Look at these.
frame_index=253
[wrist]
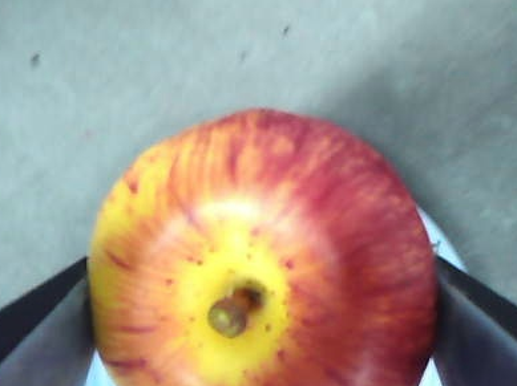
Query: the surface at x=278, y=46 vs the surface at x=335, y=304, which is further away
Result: surface at x=278, y=46
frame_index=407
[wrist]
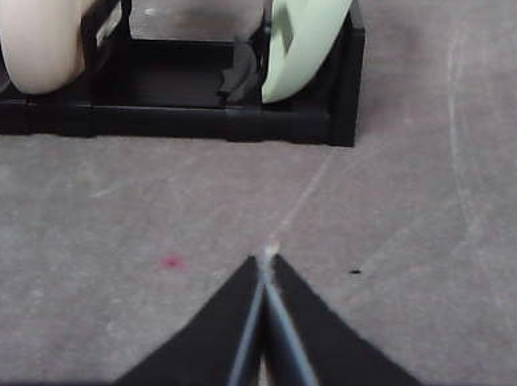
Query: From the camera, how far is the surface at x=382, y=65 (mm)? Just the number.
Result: 479
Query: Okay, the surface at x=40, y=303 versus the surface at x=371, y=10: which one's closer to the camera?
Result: surface at x=40, y=303
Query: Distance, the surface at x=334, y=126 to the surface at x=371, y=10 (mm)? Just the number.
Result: 244
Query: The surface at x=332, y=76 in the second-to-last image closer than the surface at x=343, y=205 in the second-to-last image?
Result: No
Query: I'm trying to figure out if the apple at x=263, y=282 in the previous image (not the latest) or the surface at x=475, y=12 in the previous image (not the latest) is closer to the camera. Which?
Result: apple at x=263, y=282 in the previous image (not the latest)
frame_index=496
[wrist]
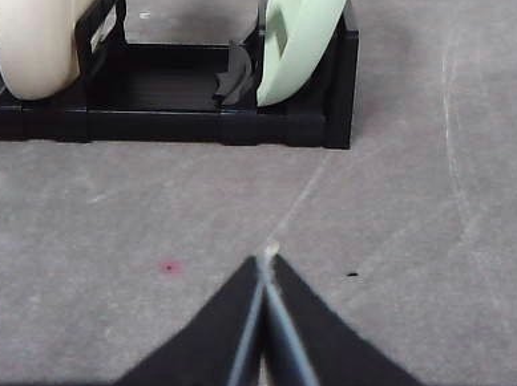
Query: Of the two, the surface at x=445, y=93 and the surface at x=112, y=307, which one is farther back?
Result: surface at x=445, y=93
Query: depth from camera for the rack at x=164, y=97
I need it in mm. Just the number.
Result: 436
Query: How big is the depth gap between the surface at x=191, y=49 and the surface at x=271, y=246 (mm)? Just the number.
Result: 155
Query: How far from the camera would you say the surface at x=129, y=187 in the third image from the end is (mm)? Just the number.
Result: 114
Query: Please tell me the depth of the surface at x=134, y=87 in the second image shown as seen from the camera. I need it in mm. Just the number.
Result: 440
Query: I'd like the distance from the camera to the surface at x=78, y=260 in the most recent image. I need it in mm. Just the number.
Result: 307
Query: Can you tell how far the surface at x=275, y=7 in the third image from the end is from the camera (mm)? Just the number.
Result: 296
